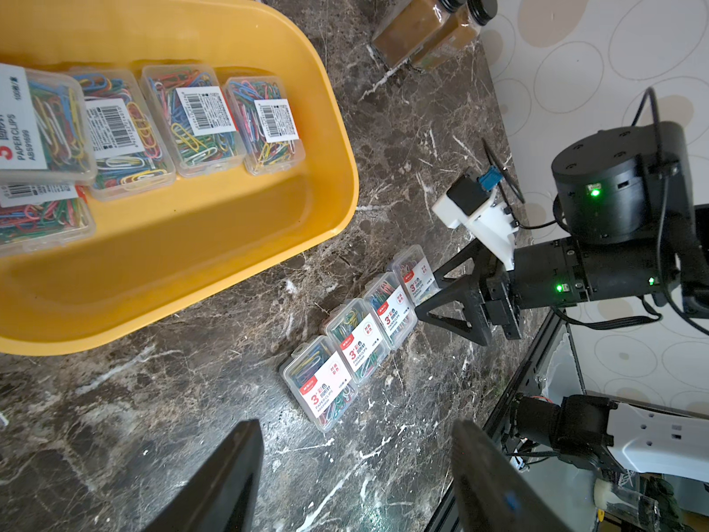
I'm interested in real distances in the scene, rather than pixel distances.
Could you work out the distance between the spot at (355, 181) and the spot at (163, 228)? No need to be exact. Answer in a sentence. That's roughly 15cm.
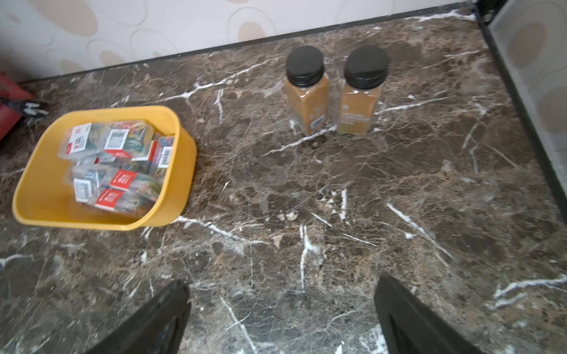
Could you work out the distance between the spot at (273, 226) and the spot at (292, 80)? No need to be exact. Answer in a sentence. That's roughly 17cm.
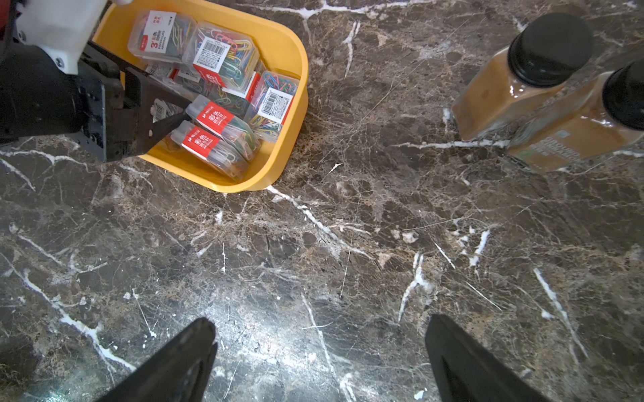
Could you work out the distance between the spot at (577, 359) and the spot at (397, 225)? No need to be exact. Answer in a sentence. That's roughly 20cm.
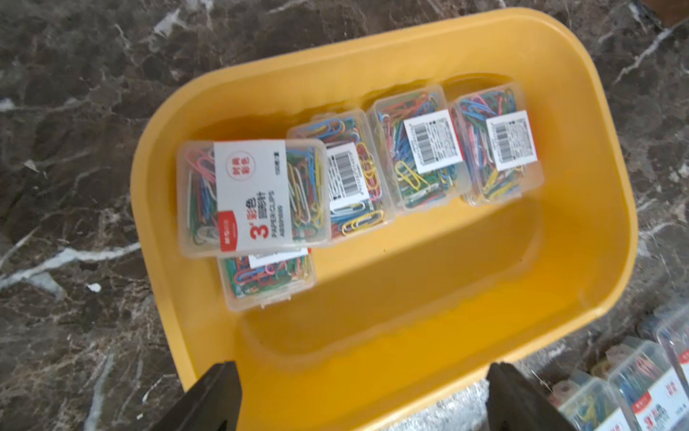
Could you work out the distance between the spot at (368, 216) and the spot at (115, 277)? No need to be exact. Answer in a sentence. That's roughly 15cm.
